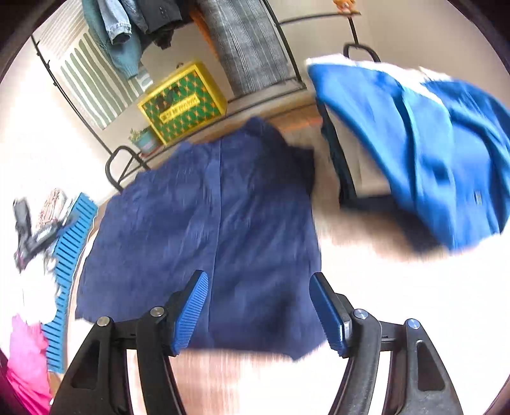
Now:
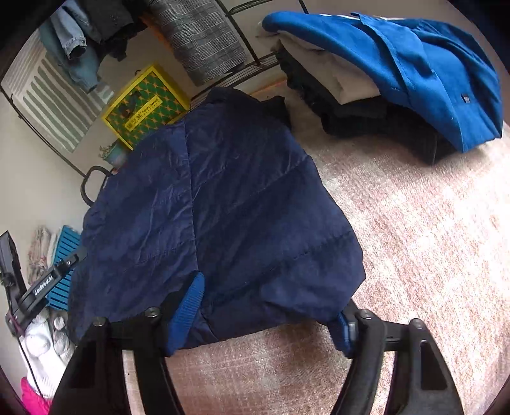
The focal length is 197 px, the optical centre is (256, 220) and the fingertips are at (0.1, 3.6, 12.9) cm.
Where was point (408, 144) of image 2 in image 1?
[406, 232]
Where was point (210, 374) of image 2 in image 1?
[206, 370]
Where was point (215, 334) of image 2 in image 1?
[216, 341]
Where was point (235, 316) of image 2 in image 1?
[236, 332]
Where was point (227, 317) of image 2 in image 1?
[229, 330]
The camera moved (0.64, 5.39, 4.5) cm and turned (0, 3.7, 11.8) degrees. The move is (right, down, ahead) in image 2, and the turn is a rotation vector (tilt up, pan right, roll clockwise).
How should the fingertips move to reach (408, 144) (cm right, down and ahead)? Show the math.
Same point in image 1: (406, 232)
Lens distortion: too large to triangulate
Depth ≈ 13.8 cm
Right of the camera ≈ 14.7 cm
Down from the camera ≈ -7.4 cm
From the fingertips = (right, down, depth) − fingertips = (14.7, -7.4, 13.8) − (0.1, 3.6, 12.9) = (14.6, -11.0, 0.9) cm
Between the fingers? no
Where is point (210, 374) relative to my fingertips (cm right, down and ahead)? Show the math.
Same point in image 1: (206, 370)
Lens distortion: too large to triangulate
Depth ≈ 12.3 cm
Right of the camera ≈ -3.9 cm
Down from the camera ≈ 12.8 cm
From the fingertips = (right, down, depth) − fingertips = (-3.9, 12.8, 12.3) − (0.1, 3.6, 12.9) = (-4.0, 9.2, -0.6) cm
Between the fingers? no
